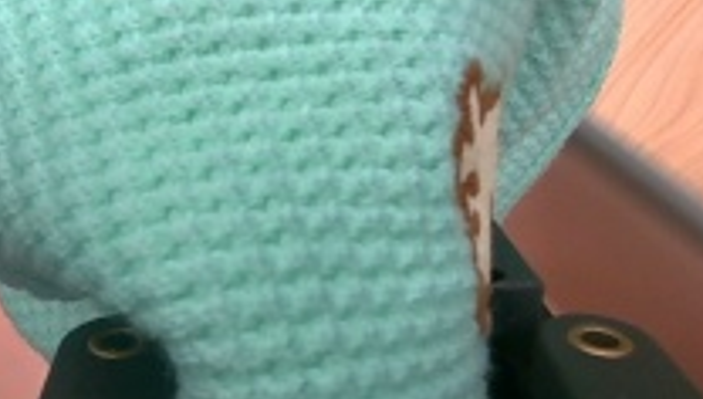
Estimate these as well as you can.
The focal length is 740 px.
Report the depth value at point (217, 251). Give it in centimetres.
6.6cm.
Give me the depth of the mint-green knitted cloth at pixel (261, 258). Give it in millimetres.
65mm.
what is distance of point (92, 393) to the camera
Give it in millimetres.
67mm.
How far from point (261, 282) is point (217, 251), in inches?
0.2in.
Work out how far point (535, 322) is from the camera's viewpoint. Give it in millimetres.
84mm.
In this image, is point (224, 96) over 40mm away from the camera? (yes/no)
Yes.
